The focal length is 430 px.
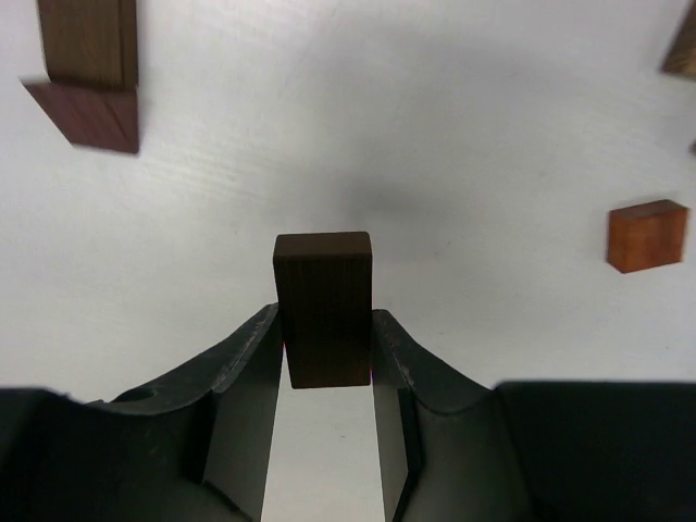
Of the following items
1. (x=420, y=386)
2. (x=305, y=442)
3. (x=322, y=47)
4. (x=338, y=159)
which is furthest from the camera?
(x=305, y=442)

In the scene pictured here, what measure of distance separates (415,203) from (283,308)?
9.6cm

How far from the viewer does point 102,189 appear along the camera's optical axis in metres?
0.20

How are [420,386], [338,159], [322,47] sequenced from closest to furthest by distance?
[420,386] → [322,47] → [338,159]

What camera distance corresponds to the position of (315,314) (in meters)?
0.14

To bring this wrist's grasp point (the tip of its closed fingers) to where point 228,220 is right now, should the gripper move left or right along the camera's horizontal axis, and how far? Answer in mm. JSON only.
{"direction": "left", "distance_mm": 49}

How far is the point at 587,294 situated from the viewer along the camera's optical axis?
0.751 feet

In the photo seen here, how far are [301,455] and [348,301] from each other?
18.7 centimetres

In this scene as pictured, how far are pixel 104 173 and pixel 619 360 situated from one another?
11.68 inches

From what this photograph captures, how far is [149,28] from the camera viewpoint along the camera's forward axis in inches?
6.52

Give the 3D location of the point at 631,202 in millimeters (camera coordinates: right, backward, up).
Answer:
(141, -206, 32)

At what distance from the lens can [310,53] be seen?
172 mm

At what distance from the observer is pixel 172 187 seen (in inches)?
7.69

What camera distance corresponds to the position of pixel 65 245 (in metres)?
0.21

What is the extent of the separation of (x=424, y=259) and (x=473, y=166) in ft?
0.17

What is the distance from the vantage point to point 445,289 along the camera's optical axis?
22.5 cm

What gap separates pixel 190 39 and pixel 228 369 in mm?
142

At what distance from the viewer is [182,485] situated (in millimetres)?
61

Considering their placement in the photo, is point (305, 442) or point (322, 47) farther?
point (305, 442)

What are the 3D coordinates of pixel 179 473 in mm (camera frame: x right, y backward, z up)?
(-23, -59, -29)

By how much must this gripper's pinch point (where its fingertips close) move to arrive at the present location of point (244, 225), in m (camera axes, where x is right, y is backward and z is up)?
(-0.042, -0.056, 0.037)

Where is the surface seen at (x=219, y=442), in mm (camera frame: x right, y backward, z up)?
(-21, -73, -30)

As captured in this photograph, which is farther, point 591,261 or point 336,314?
point 591,261

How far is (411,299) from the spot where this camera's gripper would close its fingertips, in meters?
0.09

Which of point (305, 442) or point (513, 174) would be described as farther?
point (305, 442)

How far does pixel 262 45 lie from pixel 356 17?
0.127ft

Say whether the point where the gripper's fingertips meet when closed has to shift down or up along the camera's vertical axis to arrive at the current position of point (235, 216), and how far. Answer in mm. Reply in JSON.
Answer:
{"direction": "up", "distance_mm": 41}
